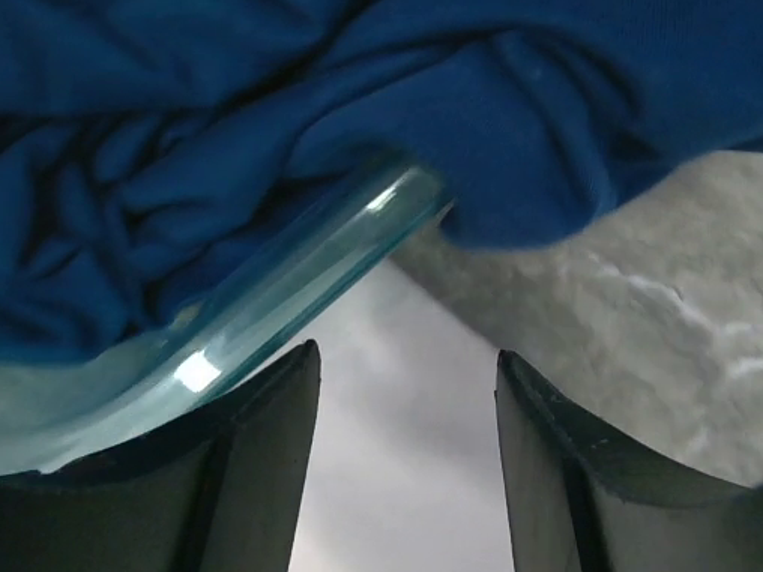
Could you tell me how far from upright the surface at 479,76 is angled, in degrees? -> 66 degrees
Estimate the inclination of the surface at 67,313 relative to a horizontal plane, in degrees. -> 32 degrees
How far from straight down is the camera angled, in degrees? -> 6 degrees
